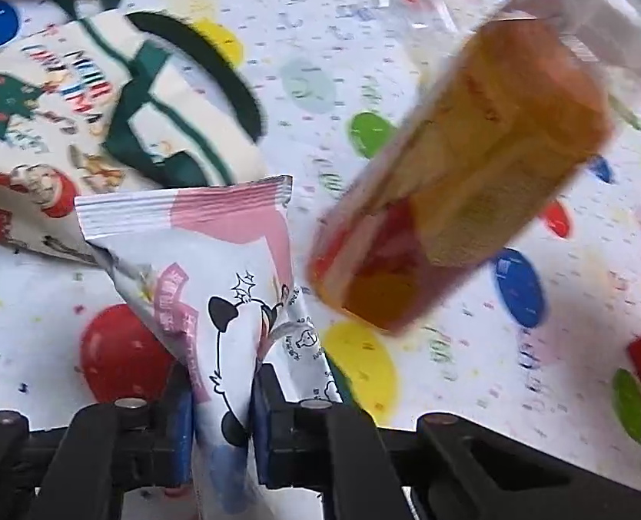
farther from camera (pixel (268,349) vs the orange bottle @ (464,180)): orange bottle @ (464,180)
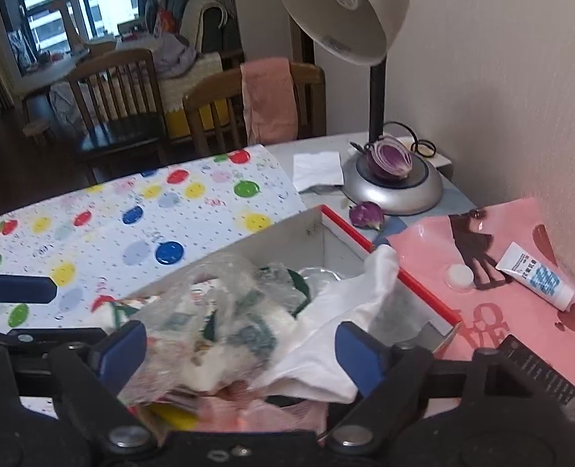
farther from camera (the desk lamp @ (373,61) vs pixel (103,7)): pixel (103,7)
